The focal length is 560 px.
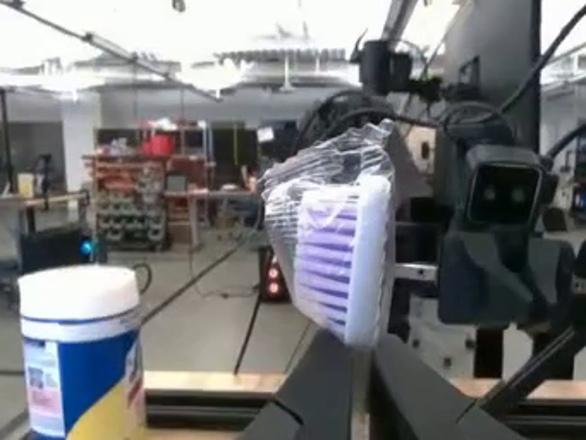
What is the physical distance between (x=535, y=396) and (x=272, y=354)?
2.515m

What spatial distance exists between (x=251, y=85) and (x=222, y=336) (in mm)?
2503

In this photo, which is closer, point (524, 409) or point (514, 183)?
point (514, 183)

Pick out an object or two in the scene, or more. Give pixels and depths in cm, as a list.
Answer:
- wrapped toothbrush (335, 239): 10.4 cm

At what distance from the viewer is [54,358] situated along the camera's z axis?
1.612 ft

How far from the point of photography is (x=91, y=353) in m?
0.498

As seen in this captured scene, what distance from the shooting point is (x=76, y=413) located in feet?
1.635

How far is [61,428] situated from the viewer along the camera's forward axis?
49.8 cm

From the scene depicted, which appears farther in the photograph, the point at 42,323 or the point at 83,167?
the point at 83,167

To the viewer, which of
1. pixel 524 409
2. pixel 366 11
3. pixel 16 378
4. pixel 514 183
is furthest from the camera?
pixel 366 11

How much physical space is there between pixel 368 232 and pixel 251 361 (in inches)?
120.28

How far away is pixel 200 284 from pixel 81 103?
1984 millimetres

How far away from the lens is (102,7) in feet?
15.021

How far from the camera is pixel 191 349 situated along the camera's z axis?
10.539ft

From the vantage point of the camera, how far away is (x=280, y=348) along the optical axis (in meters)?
3.232

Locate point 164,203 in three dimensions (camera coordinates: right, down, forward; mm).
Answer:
(-1172, -142, 5122)

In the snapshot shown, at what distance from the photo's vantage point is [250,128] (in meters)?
5.044

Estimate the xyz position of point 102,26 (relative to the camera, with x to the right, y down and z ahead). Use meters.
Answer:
(-1.558, -1.574, 4.687)
